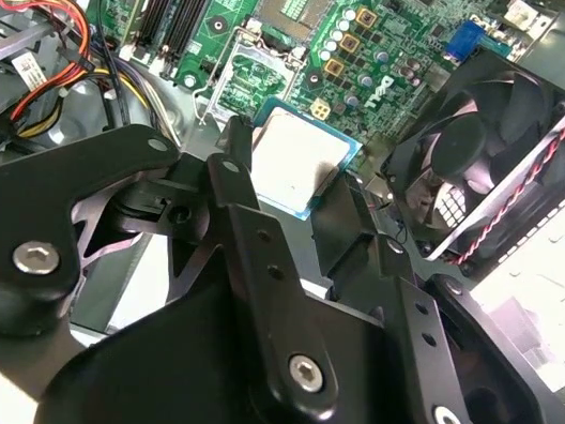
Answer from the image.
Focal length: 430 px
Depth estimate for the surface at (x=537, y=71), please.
0.244 m
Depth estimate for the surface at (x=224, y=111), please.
0.284 m
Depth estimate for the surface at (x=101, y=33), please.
0.256 m
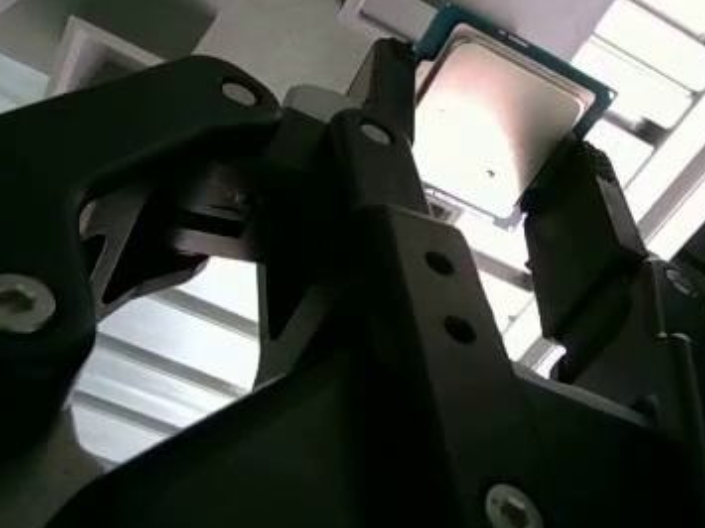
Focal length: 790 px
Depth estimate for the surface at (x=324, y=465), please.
0.073 m
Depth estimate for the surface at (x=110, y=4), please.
0.241 m
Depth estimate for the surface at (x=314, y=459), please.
0.073 m
